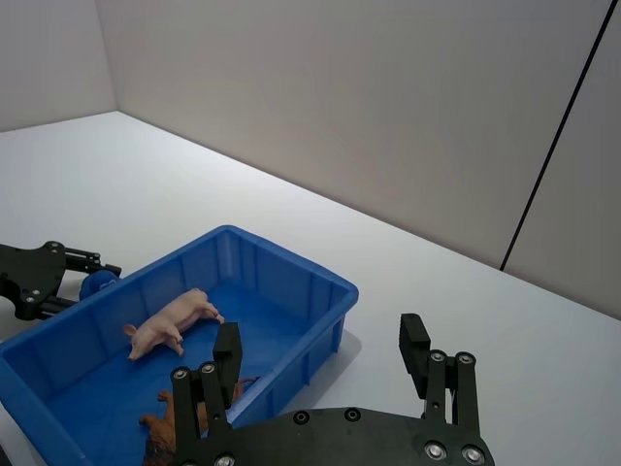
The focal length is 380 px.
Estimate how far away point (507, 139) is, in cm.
44.2
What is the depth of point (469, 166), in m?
0.483
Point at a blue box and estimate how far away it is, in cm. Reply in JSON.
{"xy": [72, 390], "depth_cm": 32.5}
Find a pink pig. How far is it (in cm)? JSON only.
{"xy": [162, 327], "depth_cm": 35.5}
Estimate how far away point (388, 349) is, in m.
0.386
